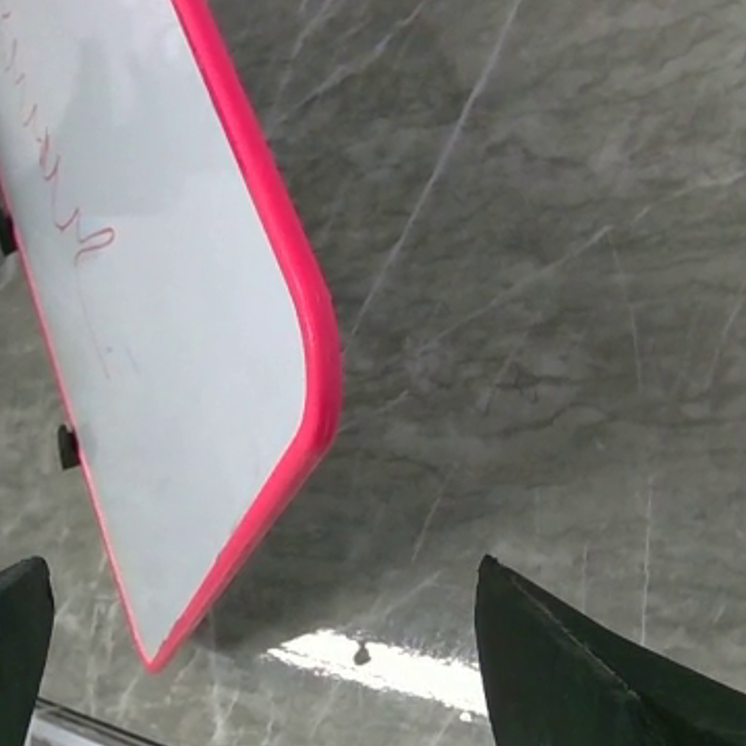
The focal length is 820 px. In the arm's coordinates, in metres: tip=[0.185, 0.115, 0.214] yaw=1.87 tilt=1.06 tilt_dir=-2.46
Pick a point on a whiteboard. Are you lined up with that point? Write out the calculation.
Whiteboard: at (181, 297)
Going straight down, the gripper lands at: (576, 553)
Error right in the picture ≈ -0.053 m
Error up in the picture ≈ 0.071 m
Picture right, in the arm's axes = (cos(yaw), sin(yaw)) = (cos(1.87), sin(1.87)) = (-0.295, 0.956)
Picture up, in the arm's axes = (-sin(yaw), cos(yaw)) = (-0.956, -0.295)
Move = error right × picture right + error up × picture up = -0.053 × (-0.295, 0.956) + 0.071 × (-0.956, -0.295) = (-0.052, -0.072) m
Target = tip + move = (0.185, 0.115) + (-0.052, -0.072) = (0.133, 0.043) m
Length of the move = √((-0.052)² + (-0.072)²) = 0.089 m
Lined up (within 0.02 m)? 0.089 ≥ 0.02, so no
